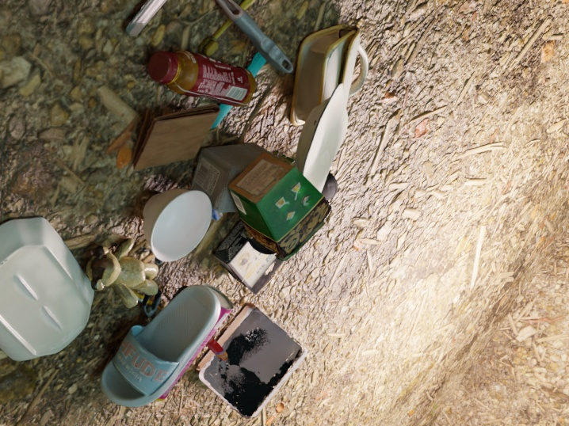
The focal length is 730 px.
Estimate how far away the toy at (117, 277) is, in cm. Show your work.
Edges: (85, 271), (158, 271)
True size parallel to the image plane ≈ 11.0 cm
Size in pixels = 158 - 85 = 73 px
Depth = focal length × true size / size in pixels = 730 × 11.0 / 73 = 110.0 cm
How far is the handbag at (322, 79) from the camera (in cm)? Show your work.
Edges: (354, 27), (294, 124)
True size parallel to the image plane ≈ 19.1 cm
Size in pixels = √((354 - 294)² + (124 - 27)²) = 114 px
Depth = focal length × true size / size in pixels = 730 × 19.1 / 114 = 122.3 cm
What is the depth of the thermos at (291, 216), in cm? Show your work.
Edges: (234, 193), (335, 193)
True size parallel to the image plane ≈ 17.4 cm
Size in pixels = 335 - 234 = 101 px
Depth = focal length × true size / size in pixels = 730 × 17.4 / 101 = 125.8 cm
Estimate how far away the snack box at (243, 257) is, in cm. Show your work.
Edges: (225, 237), (271, 279)
True size parallel to the image plane ≈ 11.0 cm
Size in pixels = √((271 - 225)² + (279 - 237)²) = 62 px
Depth = focal length × true size / size in pixels = 730 × 11.0 / 62 = 129.5 cm
